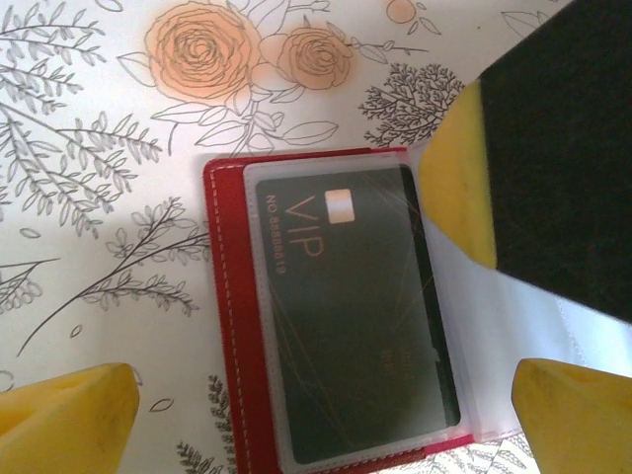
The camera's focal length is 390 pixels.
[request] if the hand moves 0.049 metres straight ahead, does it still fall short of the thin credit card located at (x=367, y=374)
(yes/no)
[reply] No
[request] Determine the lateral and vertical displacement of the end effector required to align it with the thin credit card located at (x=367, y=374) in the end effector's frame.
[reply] Go 0.014 metres right and 0.023 metres down.
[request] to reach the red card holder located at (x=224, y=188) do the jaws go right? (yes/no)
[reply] No
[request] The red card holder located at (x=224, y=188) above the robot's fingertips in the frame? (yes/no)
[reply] Yes.
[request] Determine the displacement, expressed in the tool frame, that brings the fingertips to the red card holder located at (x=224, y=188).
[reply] Shift 0.034 metres left, 0.030 metres up and 0.054 metres forward.
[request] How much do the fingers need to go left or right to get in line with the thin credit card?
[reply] 0.014 metres right, roughly.
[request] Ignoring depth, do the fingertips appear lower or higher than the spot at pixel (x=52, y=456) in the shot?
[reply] In the shot, the fingertips appear higher than the spot at pixel (x=52, y=456).
